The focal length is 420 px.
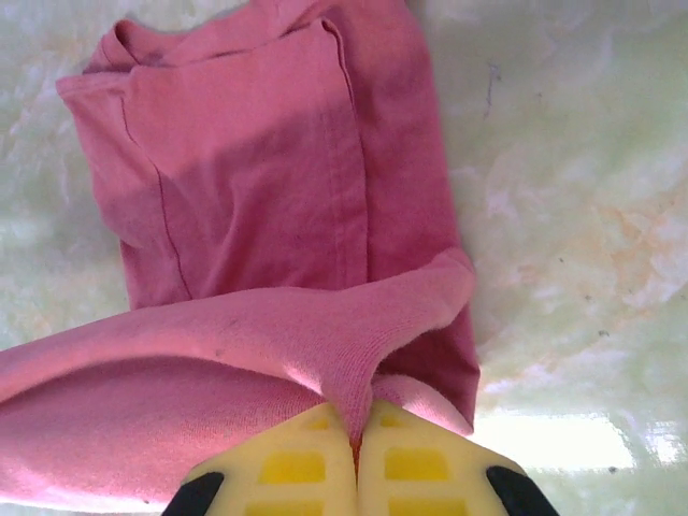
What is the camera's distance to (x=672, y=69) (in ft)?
0.599

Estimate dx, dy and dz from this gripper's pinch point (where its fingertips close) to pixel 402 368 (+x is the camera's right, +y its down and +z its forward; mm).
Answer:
(28, 23, 134)

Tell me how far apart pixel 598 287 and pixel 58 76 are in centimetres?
42.3

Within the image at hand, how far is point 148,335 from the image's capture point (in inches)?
6.01

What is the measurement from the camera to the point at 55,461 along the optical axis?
0.521 ft

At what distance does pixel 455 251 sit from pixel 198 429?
15.2cm

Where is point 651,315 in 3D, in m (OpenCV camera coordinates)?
(0.145, 0.027, 0.197)

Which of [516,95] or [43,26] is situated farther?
[43,26]

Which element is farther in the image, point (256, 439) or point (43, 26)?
point (43, 26)

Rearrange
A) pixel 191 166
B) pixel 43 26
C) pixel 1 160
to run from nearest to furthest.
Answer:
pixel 191 166
pixel 43 26
pixel 1 160

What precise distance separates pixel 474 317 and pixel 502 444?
0.074 m

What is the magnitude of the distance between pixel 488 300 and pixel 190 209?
205 millimetres

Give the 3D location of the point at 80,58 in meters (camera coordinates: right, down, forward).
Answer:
(-0.213, -0.160, 0.330)

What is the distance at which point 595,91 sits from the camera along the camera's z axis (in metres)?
0.195

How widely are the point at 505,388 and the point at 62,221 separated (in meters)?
0.378

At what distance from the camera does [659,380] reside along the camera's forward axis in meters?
0.199

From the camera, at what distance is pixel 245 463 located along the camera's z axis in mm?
66

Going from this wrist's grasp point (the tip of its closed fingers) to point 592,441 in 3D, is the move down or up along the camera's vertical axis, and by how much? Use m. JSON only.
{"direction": "down", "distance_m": 0.058}

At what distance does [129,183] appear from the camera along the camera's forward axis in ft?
1.004

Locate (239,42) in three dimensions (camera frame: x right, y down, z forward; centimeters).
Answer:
(-6.8, -13.6, 26.2)

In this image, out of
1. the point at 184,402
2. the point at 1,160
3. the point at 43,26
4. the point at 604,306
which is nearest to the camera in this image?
the point at 184,402

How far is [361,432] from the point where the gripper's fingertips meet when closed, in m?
0.018

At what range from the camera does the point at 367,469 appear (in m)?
0.064

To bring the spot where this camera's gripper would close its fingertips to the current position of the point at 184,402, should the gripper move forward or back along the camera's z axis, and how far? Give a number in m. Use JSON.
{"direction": "forward", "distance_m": 0.047}

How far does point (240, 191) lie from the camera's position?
0.876 ft

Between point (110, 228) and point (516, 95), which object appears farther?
point (110, 228)

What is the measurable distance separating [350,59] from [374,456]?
8.48 inches
